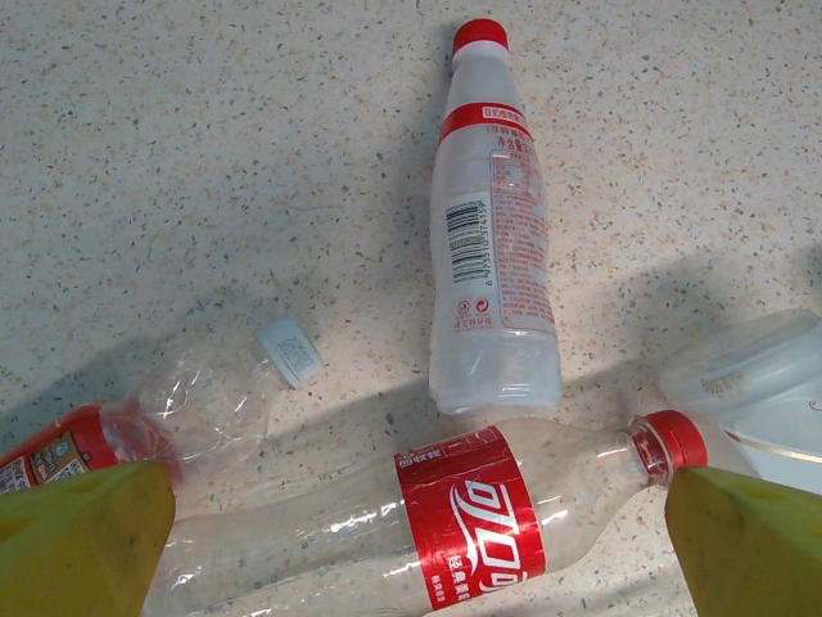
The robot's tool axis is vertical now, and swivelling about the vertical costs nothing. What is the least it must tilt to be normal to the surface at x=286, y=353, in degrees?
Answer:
approx. 21 degrees
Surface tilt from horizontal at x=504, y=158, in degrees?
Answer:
approx. 13 degrees
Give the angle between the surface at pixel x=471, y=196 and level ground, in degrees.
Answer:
approx. 26 degrees
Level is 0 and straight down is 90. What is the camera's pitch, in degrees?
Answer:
approx. 78 degrees
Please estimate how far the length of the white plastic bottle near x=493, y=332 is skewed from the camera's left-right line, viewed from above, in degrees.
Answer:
approx. 89 degrees
